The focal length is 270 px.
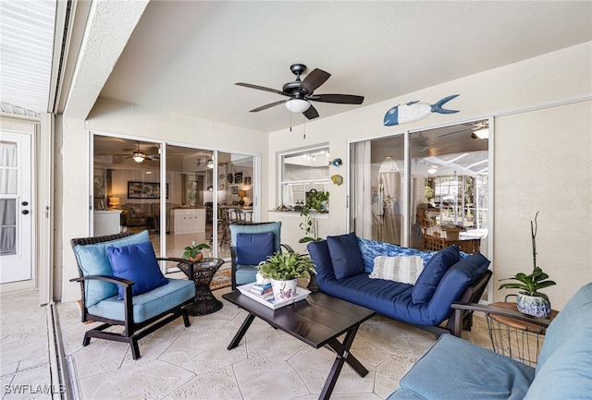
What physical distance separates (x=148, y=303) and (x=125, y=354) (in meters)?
0.44

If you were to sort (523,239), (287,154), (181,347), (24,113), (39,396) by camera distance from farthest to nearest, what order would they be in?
(287,154)
(24,113)
(523,239)
(181,347)
(39,396)

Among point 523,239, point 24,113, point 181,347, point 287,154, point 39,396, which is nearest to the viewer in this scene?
point 39,396

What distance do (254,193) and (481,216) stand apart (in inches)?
154

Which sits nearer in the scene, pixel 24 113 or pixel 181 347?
pixel 181 347

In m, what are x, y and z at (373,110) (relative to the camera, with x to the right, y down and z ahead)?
(1.15, -1.33, 4.03)

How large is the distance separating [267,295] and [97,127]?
333 cm

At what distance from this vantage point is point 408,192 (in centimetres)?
379

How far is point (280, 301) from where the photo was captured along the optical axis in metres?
2.12

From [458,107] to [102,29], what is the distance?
11.4 ft

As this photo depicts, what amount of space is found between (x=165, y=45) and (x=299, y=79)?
4.14ft

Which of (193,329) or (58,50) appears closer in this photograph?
(58,50)

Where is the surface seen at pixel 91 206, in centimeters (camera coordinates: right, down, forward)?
(-275, 9, 363)

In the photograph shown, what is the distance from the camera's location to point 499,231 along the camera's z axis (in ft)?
9.77

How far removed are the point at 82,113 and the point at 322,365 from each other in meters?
3.79

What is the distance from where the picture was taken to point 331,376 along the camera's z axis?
69.2 inches

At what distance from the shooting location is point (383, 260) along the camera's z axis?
3049 mm

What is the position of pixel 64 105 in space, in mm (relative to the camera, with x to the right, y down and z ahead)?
(-2729, -1111, 3193)

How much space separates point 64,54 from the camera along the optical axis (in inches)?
83.1

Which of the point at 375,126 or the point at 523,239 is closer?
the point at 523,239

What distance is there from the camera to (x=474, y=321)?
2877 mm

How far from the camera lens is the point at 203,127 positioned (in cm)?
475

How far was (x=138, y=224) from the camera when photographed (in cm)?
429
